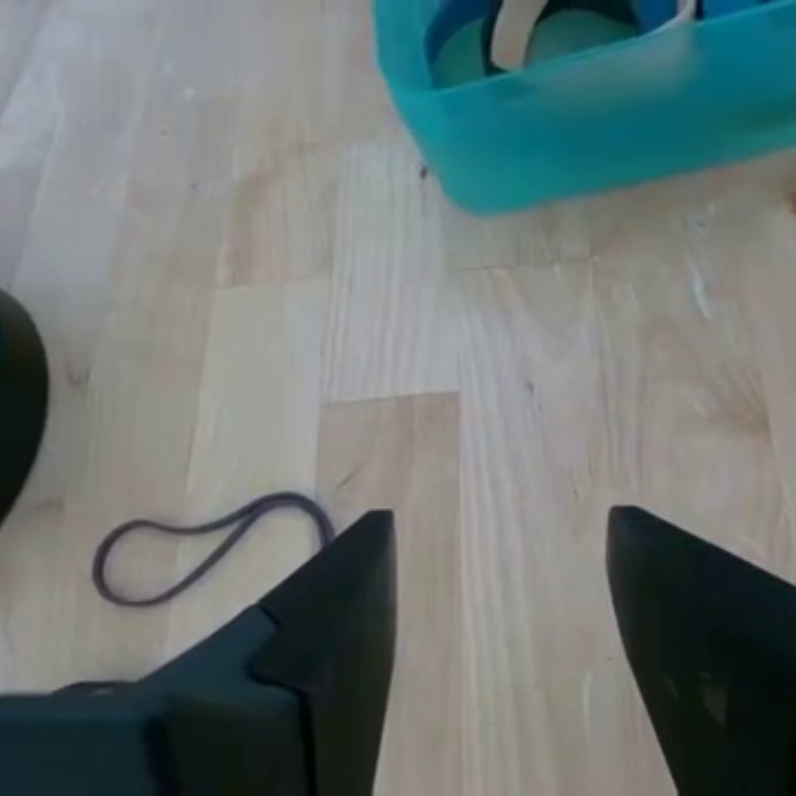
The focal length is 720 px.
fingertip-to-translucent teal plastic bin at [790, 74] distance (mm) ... 189
